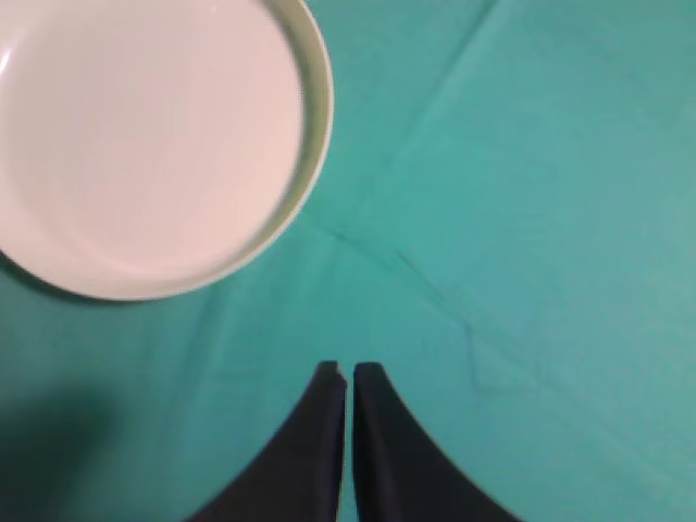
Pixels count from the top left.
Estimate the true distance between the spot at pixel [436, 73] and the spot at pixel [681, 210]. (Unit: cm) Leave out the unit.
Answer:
15.1
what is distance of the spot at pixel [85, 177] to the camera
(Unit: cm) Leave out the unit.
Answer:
27.4
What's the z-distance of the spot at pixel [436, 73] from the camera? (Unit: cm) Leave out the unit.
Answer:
30.4
